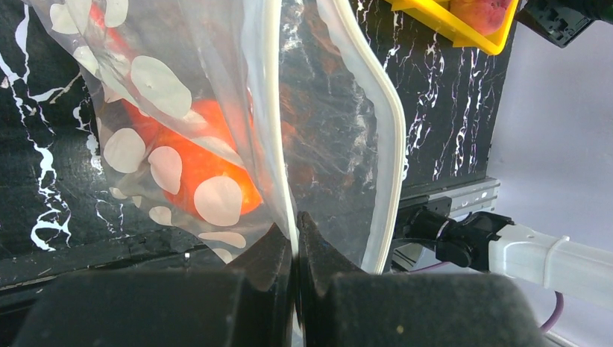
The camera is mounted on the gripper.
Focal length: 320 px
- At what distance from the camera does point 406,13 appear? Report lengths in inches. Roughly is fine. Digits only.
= 17
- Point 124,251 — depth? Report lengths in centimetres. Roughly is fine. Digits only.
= 30
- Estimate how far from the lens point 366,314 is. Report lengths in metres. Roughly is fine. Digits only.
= 0.03
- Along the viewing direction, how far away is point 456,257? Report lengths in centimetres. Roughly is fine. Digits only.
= 47
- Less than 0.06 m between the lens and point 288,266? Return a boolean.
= False
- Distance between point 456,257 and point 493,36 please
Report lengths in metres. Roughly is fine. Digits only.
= 0.33
